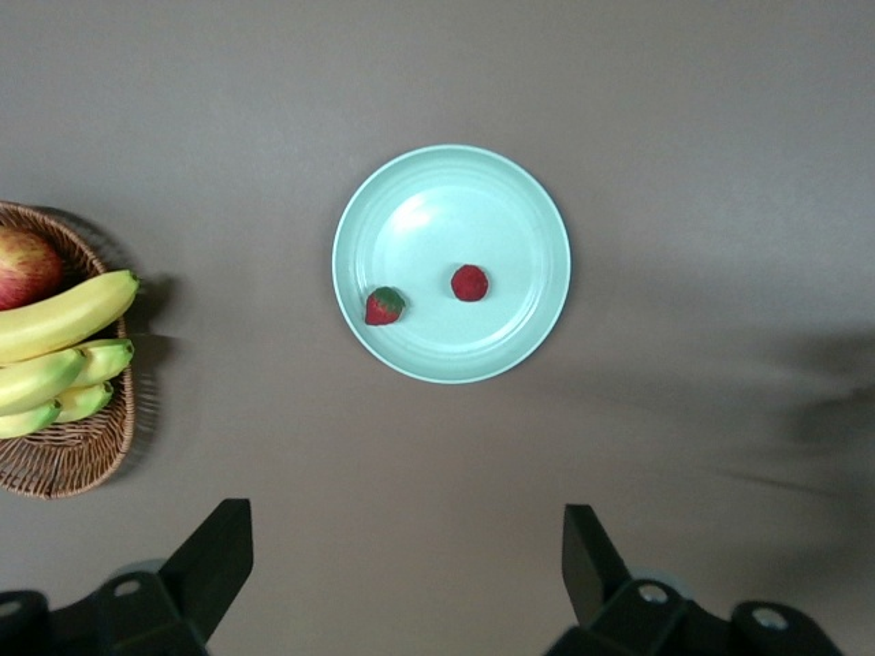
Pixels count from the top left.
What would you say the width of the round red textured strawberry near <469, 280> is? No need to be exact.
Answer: 3 cm
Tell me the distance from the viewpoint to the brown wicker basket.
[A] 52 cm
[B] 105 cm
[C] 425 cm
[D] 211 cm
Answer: [A] 52 cm
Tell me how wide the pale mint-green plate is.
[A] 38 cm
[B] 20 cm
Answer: [B] 20 cm
